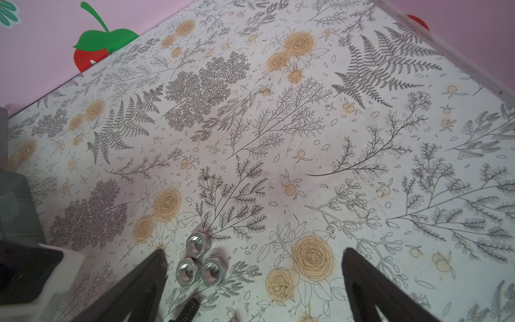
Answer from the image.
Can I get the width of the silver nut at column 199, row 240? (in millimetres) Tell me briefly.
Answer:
It measures about 27 mm.
